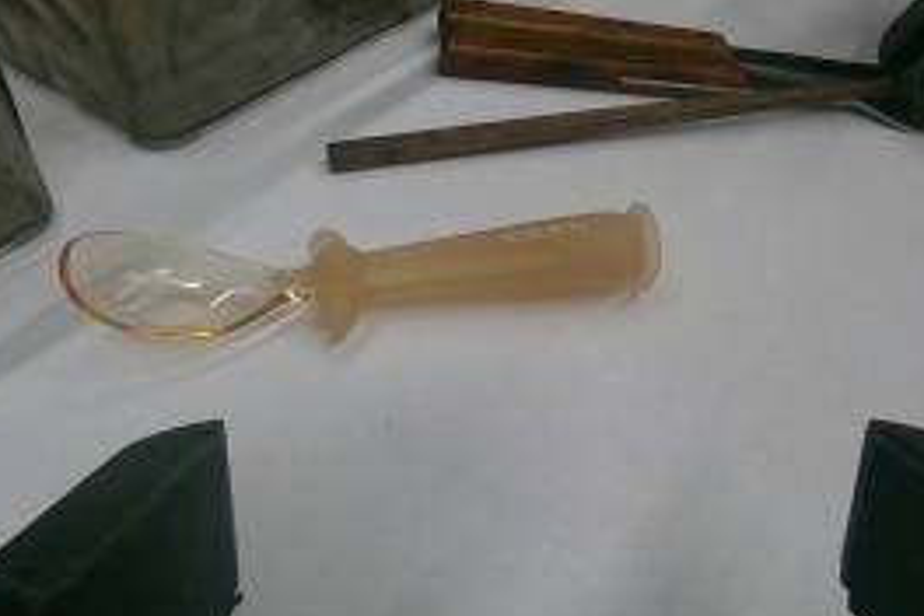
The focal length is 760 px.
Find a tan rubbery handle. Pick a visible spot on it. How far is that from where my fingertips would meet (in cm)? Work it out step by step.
Where the fingertips would meet: pixel (537, 460), depth ≈ 11.4 cm
Tan rubbery handle: pixel (589, 253), depth ≈ 17.9 cm
Forward = object depth - fingertip depth = 17.9 - 11.4 = 6.5 cm
Right of the fingertips ≈ 1.8 cm
Down from the fingertips ≈ -4.4 cm
Total distance = √(forward² + right² + down²) = √(6.5² + 1.8² + (-4.4)²) = 8.1 cm
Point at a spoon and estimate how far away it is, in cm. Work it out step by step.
Pixel: (159, 288)
Opposite edges: (68, 292), (656, 262)
Size in pixels = √((656 - 68)² + (292 - 262)²) = 589 px
True size ≈ 13.8 cm
Distance from the camera = focal length × true size / size in pixels = 760 × 13.8 / 589 = 17.8 cm
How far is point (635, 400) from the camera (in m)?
0.169
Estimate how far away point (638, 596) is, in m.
0.140
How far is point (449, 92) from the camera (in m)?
0.239
